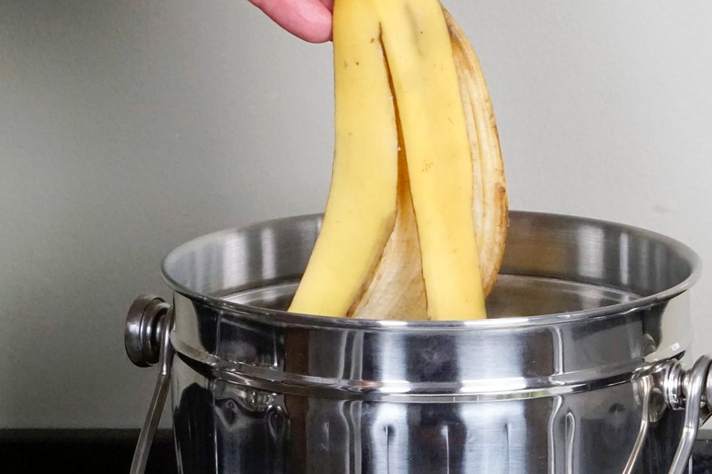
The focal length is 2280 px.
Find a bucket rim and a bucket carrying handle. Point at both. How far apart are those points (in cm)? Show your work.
Bucket rim: at (433, 324), depth ≈ 71.0 cm
Bucket carrying handle: at (675, 388), depth ≈ 75.9 cm
Offset across the image ≈ 8.2 cm
Depth offset = 75.9 − 71.0 = 4.9 cm
Straight-line distance = √(offset across the image² + depth offset²) = √(8.2² + 4.9²) = 9.6 cm
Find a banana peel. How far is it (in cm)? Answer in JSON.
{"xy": [431, 173], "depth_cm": 76.9}
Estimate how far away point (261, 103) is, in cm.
97.1
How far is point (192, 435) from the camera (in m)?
0.777
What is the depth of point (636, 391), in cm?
75.0
